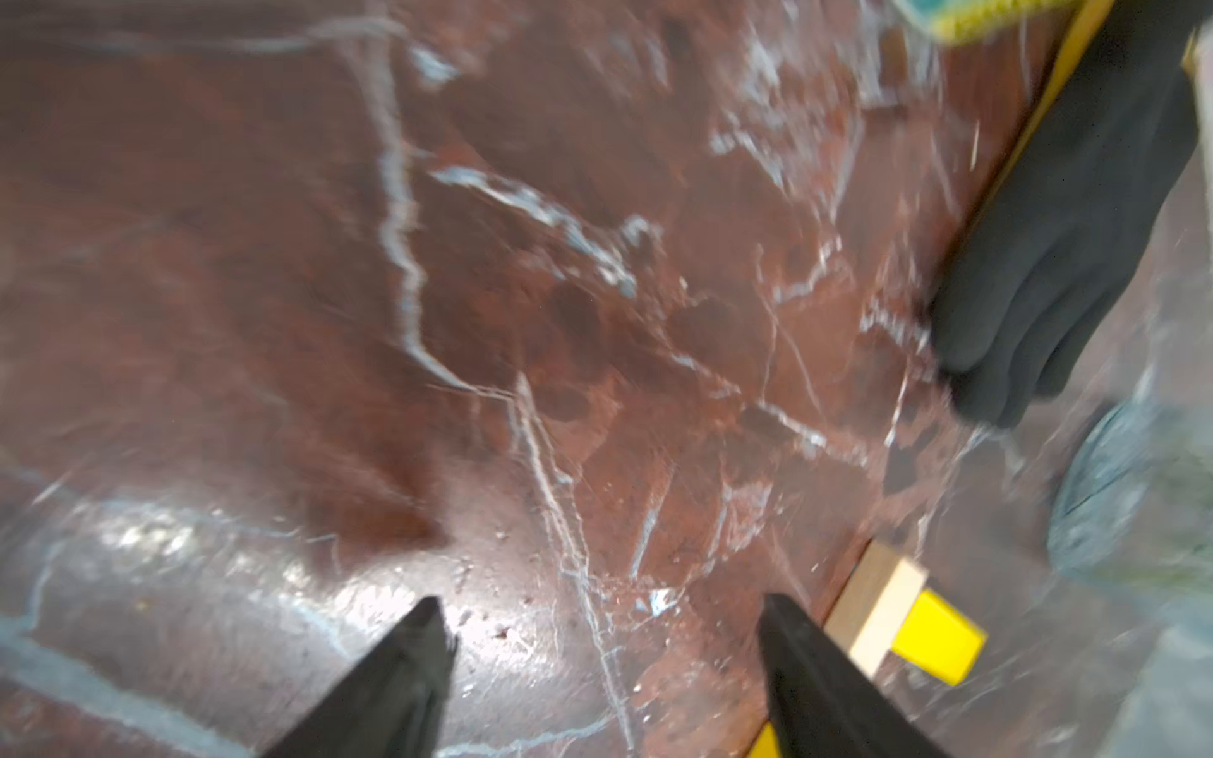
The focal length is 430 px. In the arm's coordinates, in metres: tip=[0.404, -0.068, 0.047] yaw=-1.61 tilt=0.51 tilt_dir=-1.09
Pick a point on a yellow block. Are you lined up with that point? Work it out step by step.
Yellow block: pixel (941, 640)
Where the gripper would land: (554, 537)
Offset right in the picture ≈ 0.198 m
Offset up in the picture ≈ -0.100 m
Picture right, in the arm's axes = (cos(yaw), sin(yaw)) = (cos(-1.61), sin(-1.61)) = (-0.039, -0.999)
Picture up, in the arm's axes = (-sin(yaw), cos(yaw)) = (0.999, -0.039)
Move = offset right × picture right + offset up × picture up = 0.198 × (-0.039, -0.999) + (-0.100) × (0.999, -0.039) = (-0.108, -0.194) m
Target = tip + move = (0.404, -0.068) + (-0.108, -0.194) = (0.296, -0.262) m
Distance to move = √((-0.108)² + (-0.194)²) = 0.222 m
Lined up (within 0.02 m)? 0.222 ≥ 0.02, so no
